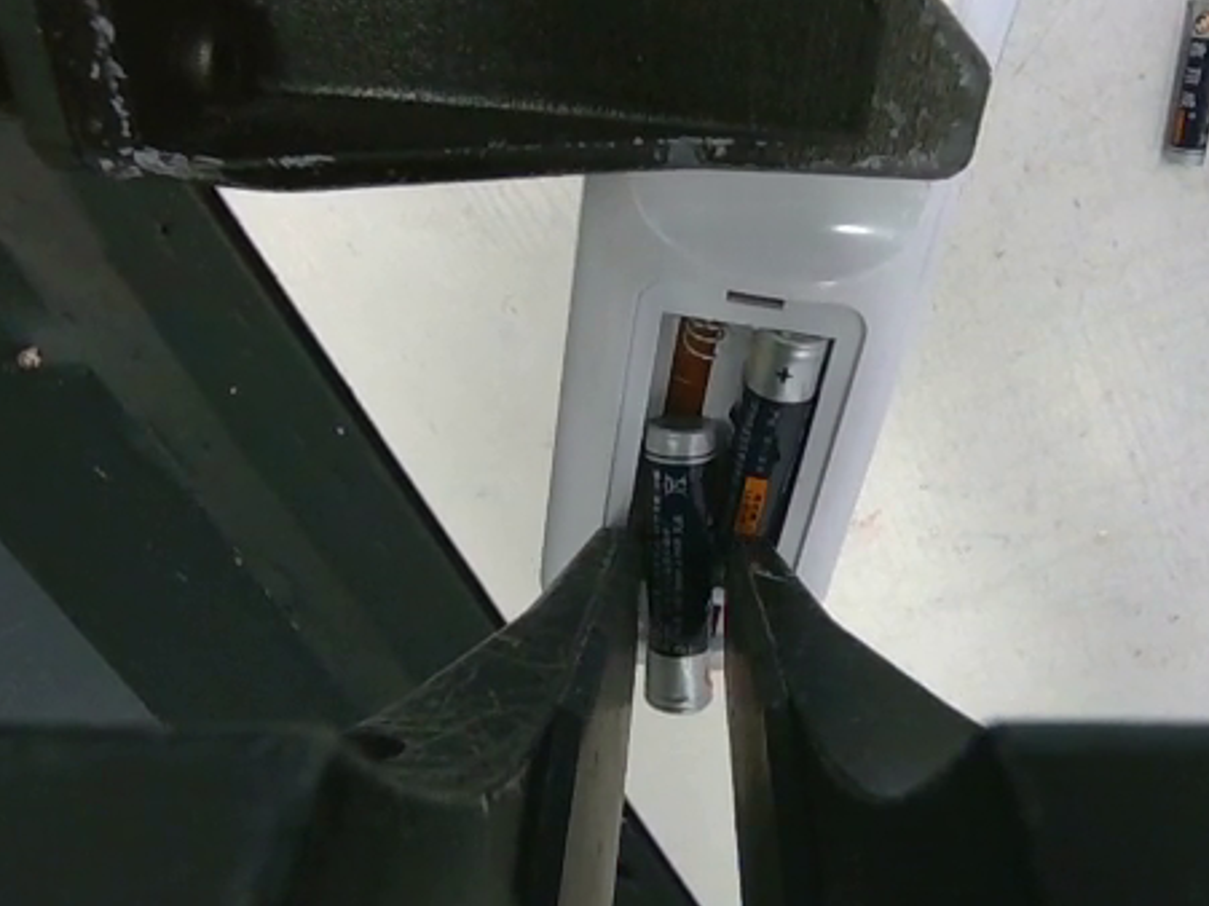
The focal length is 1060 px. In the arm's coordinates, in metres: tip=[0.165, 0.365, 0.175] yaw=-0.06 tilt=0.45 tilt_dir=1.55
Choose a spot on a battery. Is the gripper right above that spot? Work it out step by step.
Battery: pixel (1204, 14)
Where the gripper would land: (676, 547)
Gap right in the image ≈ 0.129 m
Gap up in the image ≈ 0.063 m
Image right, in the arm's axes = (cos(yaw), sin(yaw)) = (cos(-0.06), sin(-0.06)) = (0.998, -0.060)
Image up, in the arm's axes = (-sin(yaw), cos(yaw)) = (0.060, 0.998)
Move = gap right × image right + gap up × image up = 0.129 × (0.998, -0.060) + 0.063 × (0.060, 0.998) = (0.133, 0.055) m
Target = tip + move = (0.165, 0.365) + (0.133, 0.055) = (0.298, 0.420) m
Distance to move = √(0.133² + 0.055²) = 0.144 m
Lined up (within 0.02 m)? 0.144 ≥ 0.02, so no
